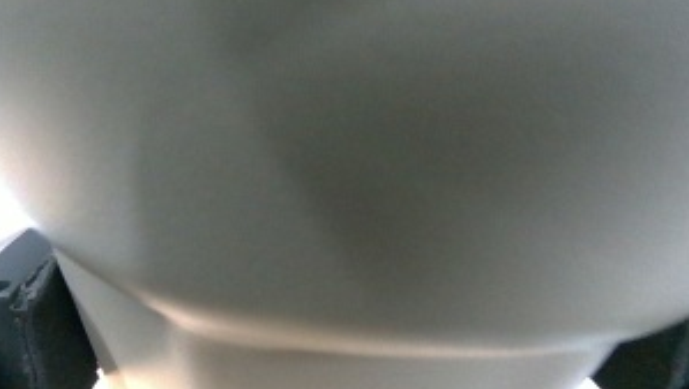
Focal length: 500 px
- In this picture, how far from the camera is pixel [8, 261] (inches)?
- 2.8 in, roughly.
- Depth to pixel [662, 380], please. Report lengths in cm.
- Looks like 7.7 cm.
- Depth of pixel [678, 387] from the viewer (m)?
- Approximately 0.077 m.
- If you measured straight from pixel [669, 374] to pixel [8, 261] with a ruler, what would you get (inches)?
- I'd say 4.0 in.
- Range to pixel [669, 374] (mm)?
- I'd say 76 mm.
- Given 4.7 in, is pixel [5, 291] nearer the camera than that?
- Yes
